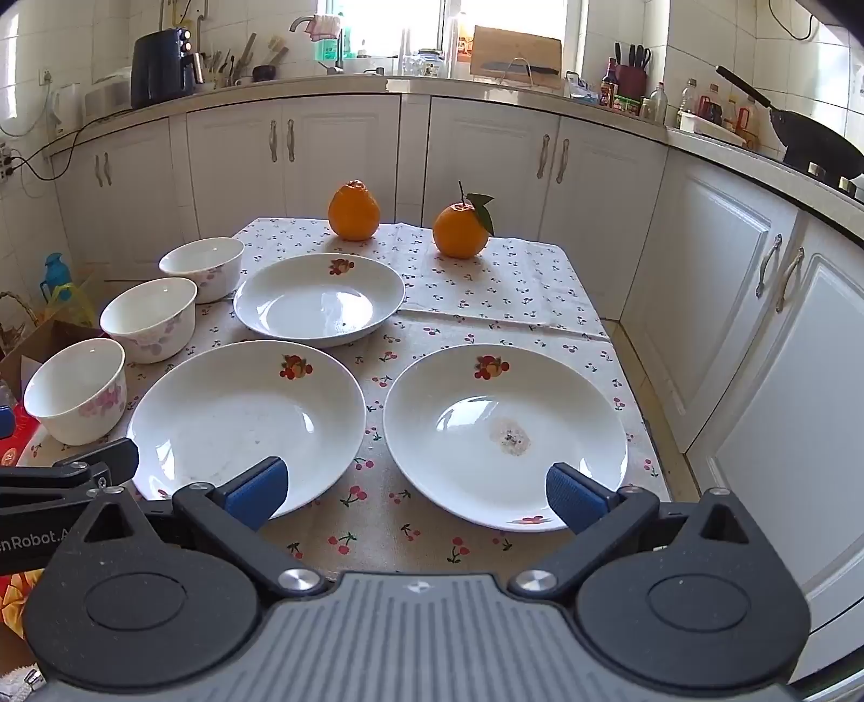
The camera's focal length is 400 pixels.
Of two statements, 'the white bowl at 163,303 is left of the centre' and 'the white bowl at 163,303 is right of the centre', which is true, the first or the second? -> The first.
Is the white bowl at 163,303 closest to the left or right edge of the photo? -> Left.
